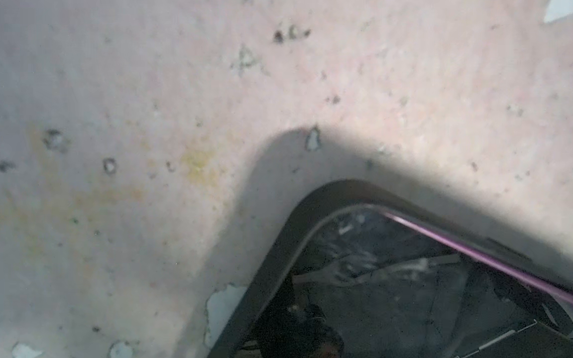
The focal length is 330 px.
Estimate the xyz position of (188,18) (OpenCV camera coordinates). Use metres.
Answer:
(-0.018, -0.027, 0.062)

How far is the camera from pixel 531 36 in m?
0.083

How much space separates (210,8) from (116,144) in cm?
3.0

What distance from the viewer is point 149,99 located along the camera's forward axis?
0.064m

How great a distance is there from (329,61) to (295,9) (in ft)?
0.037

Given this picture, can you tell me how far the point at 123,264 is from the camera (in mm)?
72

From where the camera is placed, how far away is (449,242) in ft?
0.302

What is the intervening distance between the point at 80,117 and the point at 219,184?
0.030 metres

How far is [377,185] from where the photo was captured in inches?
3.31

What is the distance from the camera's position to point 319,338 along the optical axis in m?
0.090

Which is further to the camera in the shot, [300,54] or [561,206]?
[561,206]

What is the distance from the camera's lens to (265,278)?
0.081m

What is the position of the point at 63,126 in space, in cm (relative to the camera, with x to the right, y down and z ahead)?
(-4.3, -0.9, 6.1)

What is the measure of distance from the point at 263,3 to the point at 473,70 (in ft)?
0.159

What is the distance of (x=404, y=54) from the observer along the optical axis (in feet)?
0.250

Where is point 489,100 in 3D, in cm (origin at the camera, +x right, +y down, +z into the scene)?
(4.5, -1.6, 8.5)

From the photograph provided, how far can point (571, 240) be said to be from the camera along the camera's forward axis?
10.9 centimetres

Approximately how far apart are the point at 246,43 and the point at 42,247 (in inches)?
2.30

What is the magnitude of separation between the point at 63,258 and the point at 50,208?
0.45 inches
